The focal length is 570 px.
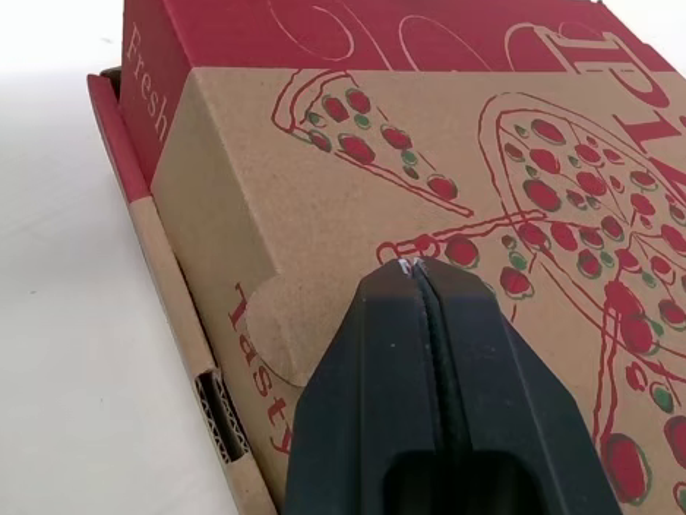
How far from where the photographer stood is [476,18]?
0.181m

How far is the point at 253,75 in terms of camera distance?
12.4cm

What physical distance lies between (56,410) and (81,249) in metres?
0.049

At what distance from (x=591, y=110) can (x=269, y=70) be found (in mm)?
110

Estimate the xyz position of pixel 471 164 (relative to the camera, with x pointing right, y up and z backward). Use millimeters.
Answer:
(32, 23, -139)

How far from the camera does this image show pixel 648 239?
0.153 metres

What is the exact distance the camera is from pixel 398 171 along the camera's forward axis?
127 mm

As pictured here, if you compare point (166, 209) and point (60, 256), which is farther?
point (60, 256)

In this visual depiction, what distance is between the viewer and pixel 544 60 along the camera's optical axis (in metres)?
0.185

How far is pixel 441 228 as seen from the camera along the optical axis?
12.2 cm

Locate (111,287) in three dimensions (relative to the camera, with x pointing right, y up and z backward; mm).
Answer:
(-69, -9, -176)

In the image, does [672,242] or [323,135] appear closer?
[323,135]

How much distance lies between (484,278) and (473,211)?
0.018m

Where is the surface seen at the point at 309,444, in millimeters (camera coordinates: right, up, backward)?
(-4, -20, -63)

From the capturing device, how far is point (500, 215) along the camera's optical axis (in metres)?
0.133

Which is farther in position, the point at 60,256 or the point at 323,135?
the point at 60,256

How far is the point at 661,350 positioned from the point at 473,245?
0.052 metres

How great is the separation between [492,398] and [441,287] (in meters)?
0.022

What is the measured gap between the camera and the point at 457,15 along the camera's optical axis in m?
0.177

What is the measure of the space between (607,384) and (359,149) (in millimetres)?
72

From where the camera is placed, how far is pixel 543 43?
0.192m
